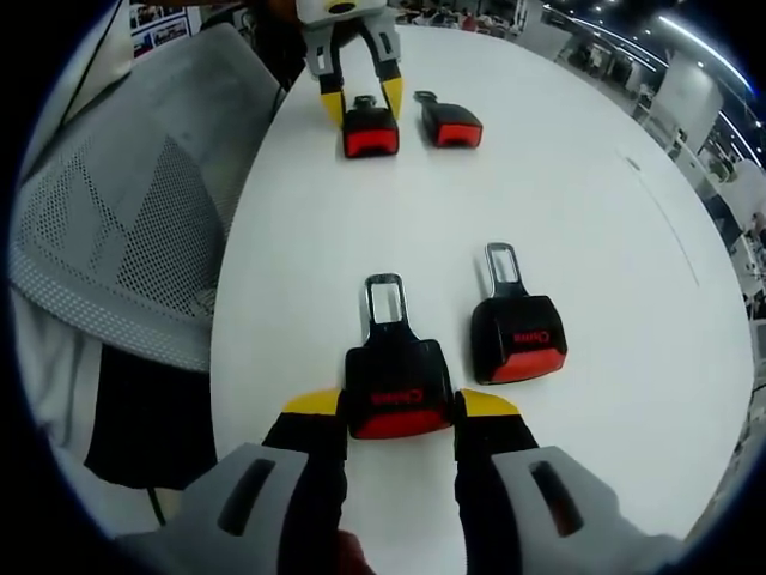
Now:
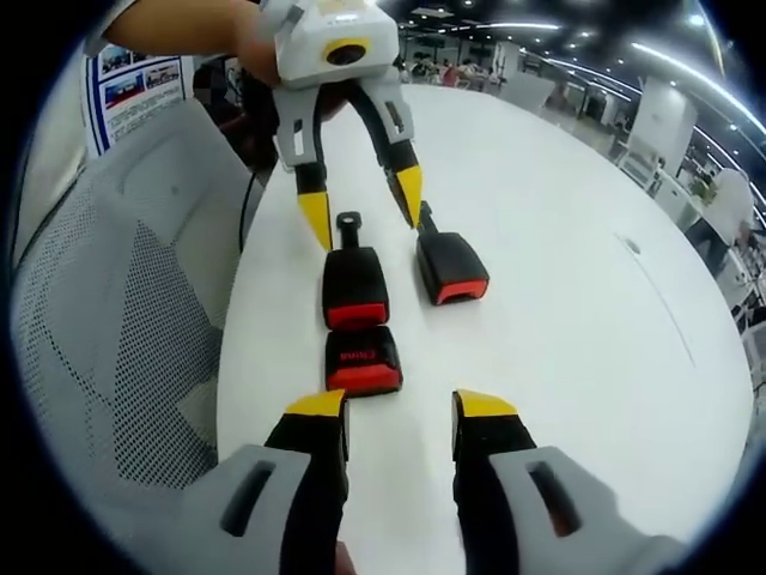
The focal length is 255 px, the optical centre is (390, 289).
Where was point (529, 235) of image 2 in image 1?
[527, 126]
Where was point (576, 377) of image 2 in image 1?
[573, 225]
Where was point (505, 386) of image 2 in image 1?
[502, 208]
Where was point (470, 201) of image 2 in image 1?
[474, 99]
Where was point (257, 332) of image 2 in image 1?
[281, 168]
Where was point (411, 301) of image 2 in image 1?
[416, 146]
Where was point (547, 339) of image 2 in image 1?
[542, 190]
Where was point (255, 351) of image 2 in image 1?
[277, 179]
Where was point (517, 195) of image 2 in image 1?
[519, 102]
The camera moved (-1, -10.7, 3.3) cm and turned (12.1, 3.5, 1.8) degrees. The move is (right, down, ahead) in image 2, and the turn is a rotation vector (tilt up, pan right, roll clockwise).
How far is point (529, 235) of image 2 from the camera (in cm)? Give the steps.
In image 1: (527, 126)
Lens distortion: too large to triangulate
Depth by eye: about 29.7 cm
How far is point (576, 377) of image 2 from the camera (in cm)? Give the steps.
In image 1: (573, 225)
Lens distortion: too large to triangulate
Depth by eye: about 18.2 cm
